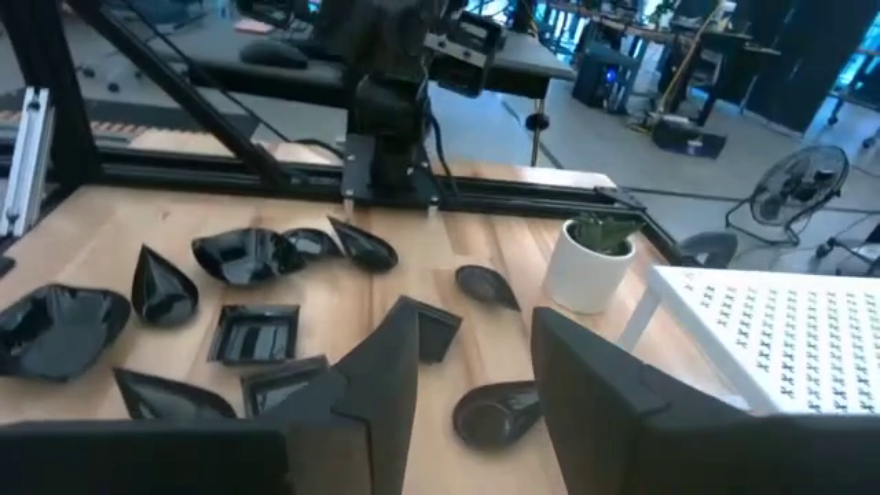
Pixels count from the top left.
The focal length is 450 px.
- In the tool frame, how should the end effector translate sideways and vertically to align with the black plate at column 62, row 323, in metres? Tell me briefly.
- The gripper should go 0.281 metres left and 0.106 metres down.
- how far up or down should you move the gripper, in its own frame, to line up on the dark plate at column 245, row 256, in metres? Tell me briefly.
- Move the gripper 0.099 metres down.
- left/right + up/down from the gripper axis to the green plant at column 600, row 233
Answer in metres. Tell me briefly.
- Go 0.152 metres right and 0.084 metres down.
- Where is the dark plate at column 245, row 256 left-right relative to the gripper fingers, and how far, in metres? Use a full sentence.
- The off-center distance of the dark plate at column 245, row 256 from the gripper centerline is 0.194 metres left.
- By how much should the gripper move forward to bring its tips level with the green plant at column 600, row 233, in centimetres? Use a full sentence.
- Along where the gripper points, the separation between its tips and the green plant at column 600, row 233 is 32.7 centimetres.
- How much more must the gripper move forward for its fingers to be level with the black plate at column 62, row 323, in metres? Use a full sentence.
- The forward offset of the black plate at column 62, row 323 from the gripper's fingertips along the approach axis is 0.184 metres.
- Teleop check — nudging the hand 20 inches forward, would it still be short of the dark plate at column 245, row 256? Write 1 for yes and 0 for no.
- 0
